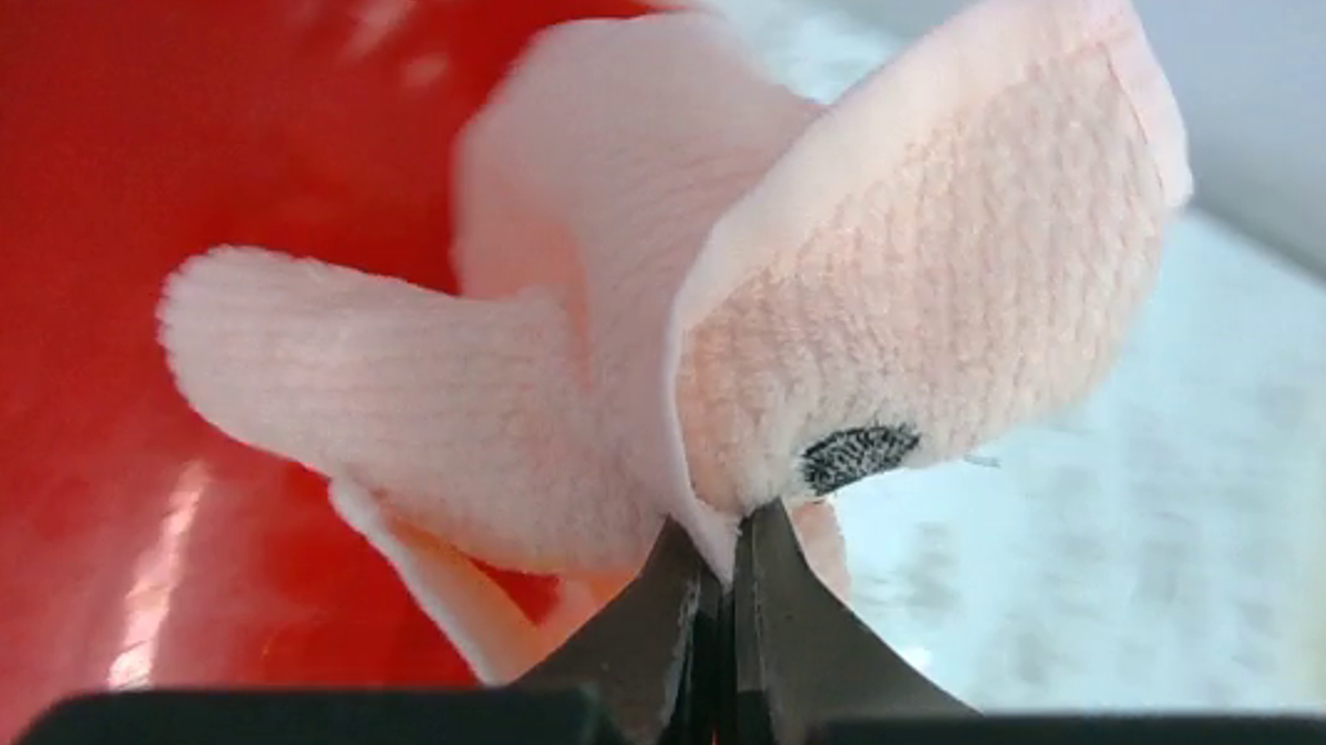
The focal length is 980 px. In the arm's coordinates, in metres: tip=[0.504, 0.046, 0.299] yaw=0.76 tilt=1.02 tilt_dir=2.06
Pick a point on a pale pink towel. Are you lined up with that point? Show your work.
Pale pink towel: pixel (751, 294)
Spot straight below the gripper: (467, 482)
Error right in the picture ≈ -0.004 m
Error up in the picture ≈ 0.030 m
Picture right, in the arm's axes = (cos(yaw), sin(yaw)) = (cos(0.76), sin(0.76)) = (0.725, 0.689)
Picture up, in the arm's axes = (-sin(yaw), cos(yaw)) = (-0.689, 0.725)
Move = error right × picture right + error up × picture up = -0.004 × (0.725, 0.689) + 0.030 × (-0.689, 0.725) = (-0.024, 0.019) m
Goal = tip + move = (0.504, 0.046) + (-0.024, 0.019) = (0.480, 0.065) m
Length of the move = √((-0.024)² + 0.019²) = 0.031 m
Lined up (within 0.02 m)? 0.031 ≥ 0.02, so no
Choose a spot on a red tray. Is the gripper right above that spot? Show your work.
Red tray: pixel (170, 78)
Spot straight below the gripper: (467, 482)
Error right in the picture ≈ -0.112 m
Error up in the picture ≈ 0.148 m
Picture right, in the arm's axes = (cos(yaw), sin(yaw)) = (cos(0.76), sin(0.76)) = (0.725, 0.689)
Picture up, in the arm's axes = (-sin(yaw), cos(yaw)) = (-0.689, 0.725)
Move = error right × picture right + error up × picture up = -0.112 × (0.725, 0.689) + 0.148 × (-0.689, 0.725) = (-0.183, 0.030) m
Goal = tip + move = (0.504, 0.046) + (-0.183, 0.030) = (0.321, 0.076) m
Length of the move = √((-0.183)² + 0.030²) = 0.185 m
Lined up (within 0.02 m)? 0.185 ≥ 0.02, so no
